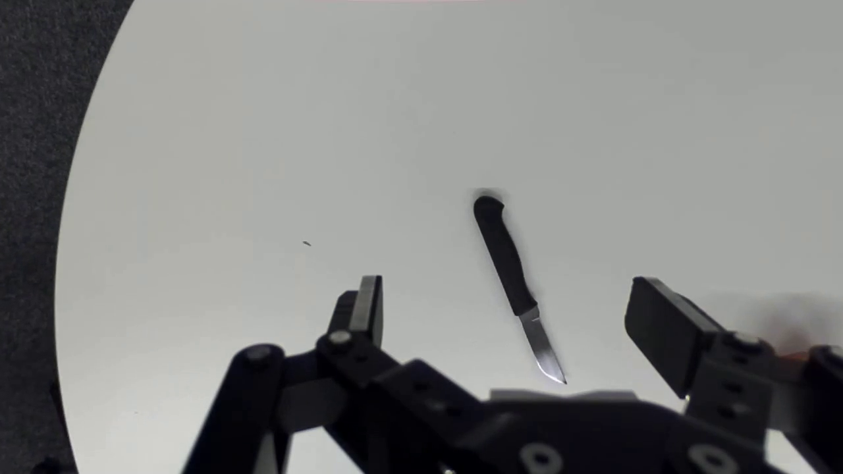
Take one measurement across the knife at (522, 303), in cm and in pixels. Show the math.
Real span ≈ 16.6 cm
Endpoints: (483, 194), (548, 376)
Span in pixels = √((548 − 483)² + (376 − 194)²) = 193 px
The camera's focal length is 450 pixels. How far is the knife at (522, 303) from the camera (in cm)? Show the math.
Depth = focal length × real span ÷ span in pixels = 450 × 16.6 ÷ 193 = 38.7 cm
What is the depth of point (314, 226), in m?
0.38
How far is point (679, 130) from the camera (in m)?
0.34
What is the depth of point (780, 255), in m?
0.35
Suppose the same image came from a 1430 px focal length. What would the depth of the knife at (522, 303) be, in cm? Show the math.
Depth = focal length × real span ÷ span in pixels = 1430 × 16.6 ÷ 193 = 123.0 cm
